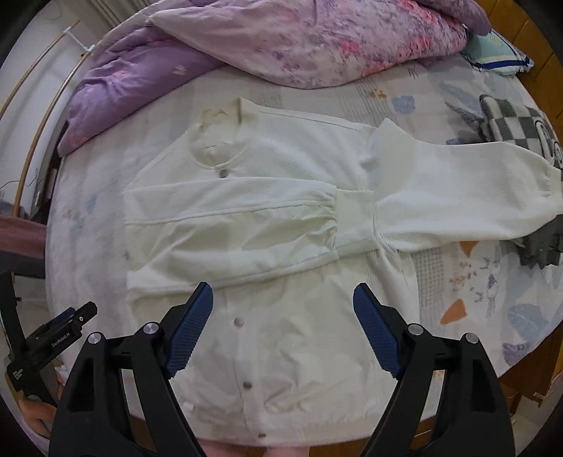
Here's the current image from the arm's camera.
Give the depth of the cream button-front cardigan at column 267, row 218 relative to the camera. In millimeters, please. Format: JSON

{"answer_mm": 336}

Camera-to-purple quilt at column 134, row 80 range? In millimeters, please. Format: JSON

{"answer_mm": 421}

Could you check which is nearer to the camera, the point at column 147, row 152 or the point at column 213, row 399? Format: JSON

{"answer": "point at column 213, row 399"}

